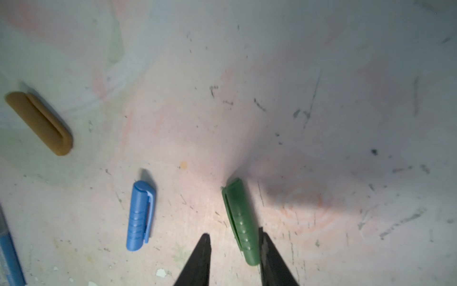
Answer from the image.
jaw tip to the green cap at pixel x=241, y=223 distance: 16 millimetres
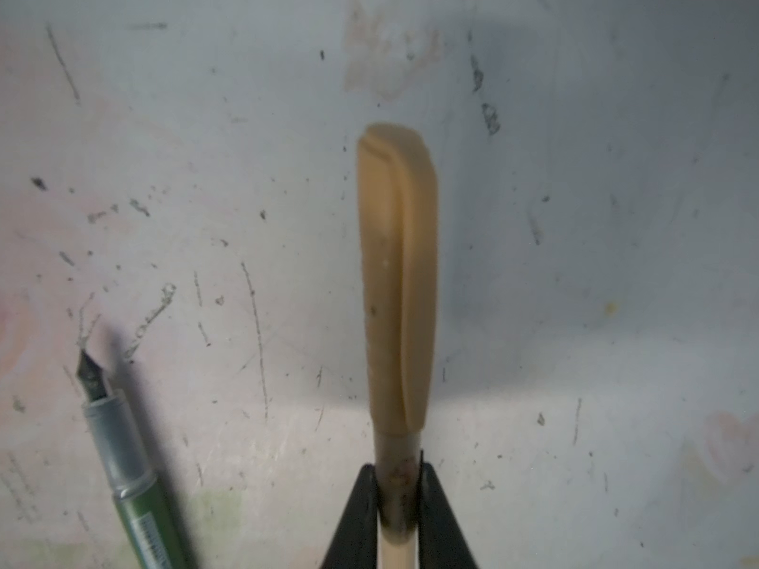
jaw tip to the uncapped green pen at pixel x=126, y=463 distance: 83 millimetres
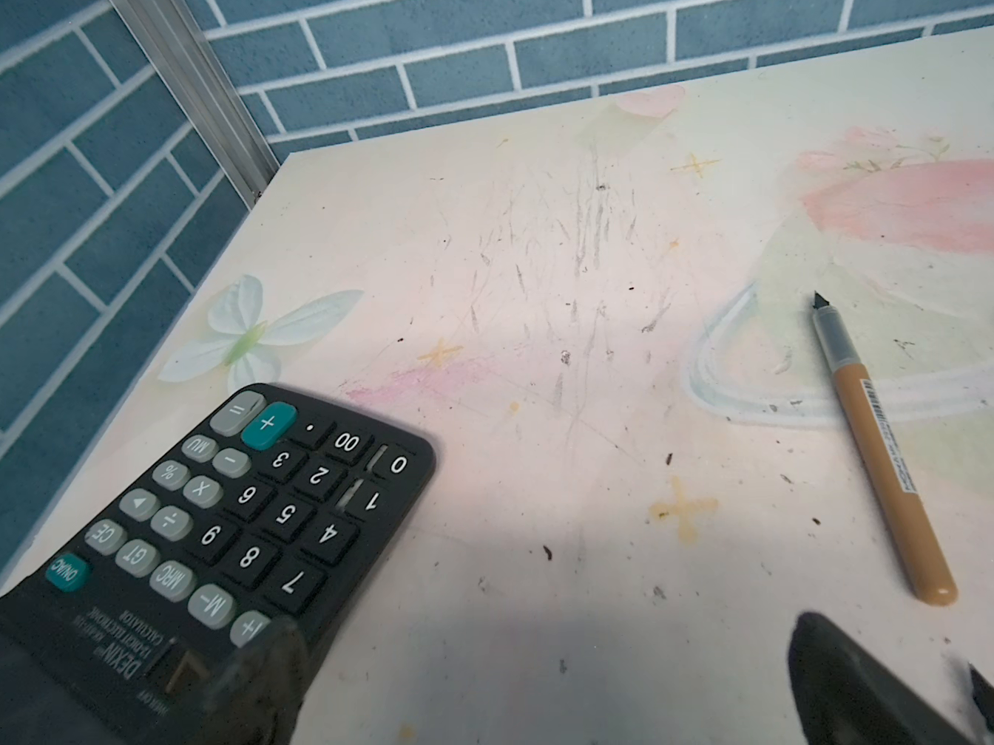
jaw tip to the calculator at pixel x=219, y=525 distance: 160 millimetres
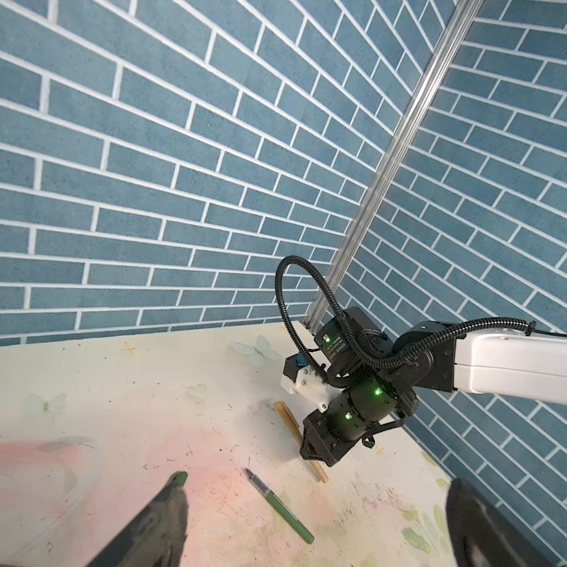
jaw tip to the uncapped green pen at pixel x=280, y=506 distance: 397 millimetres
